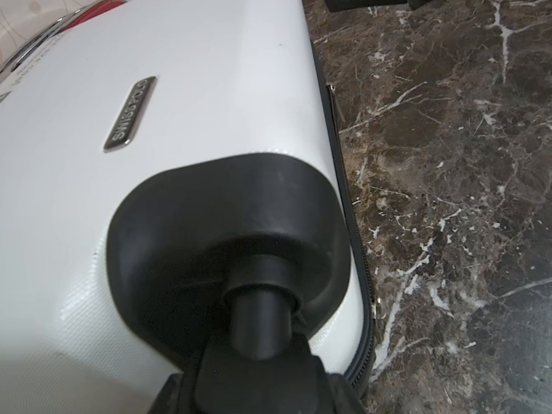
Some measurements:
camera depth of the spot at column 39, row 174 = 6.0 inches
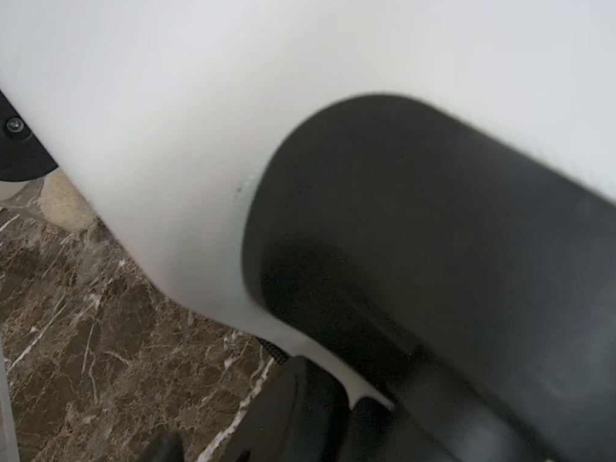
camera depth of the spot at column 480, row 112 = 2.1 inches
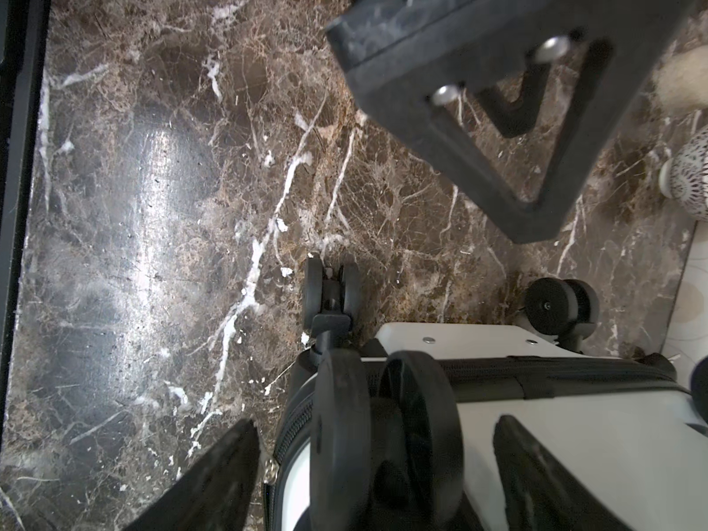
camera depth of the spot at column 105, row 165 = 9.6 inches
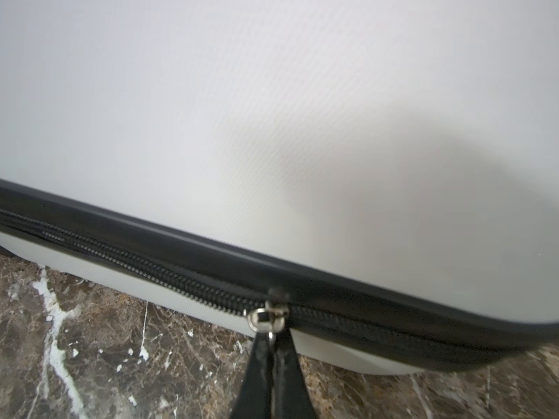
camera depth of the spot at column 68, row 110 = 2.6 inches
